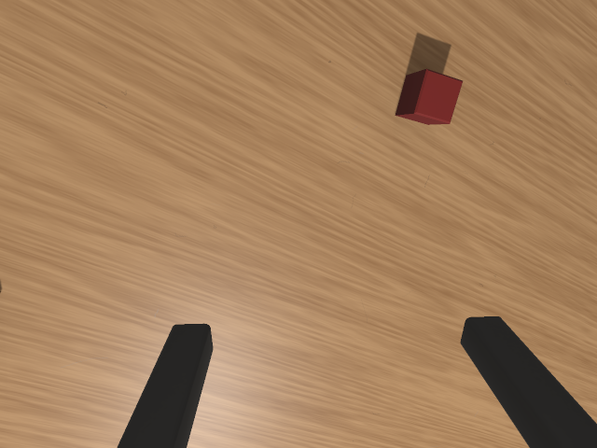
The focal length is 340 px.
The camera is separated from the cube near (428, 97) by 22.3 centimeters.
The picture puts pixel (299, 11) at a depth of 22.0 centimeters.
Seen from the camera, of pixel (564, 385) and pixel (14, 268) the further one is pixel (564, 385).
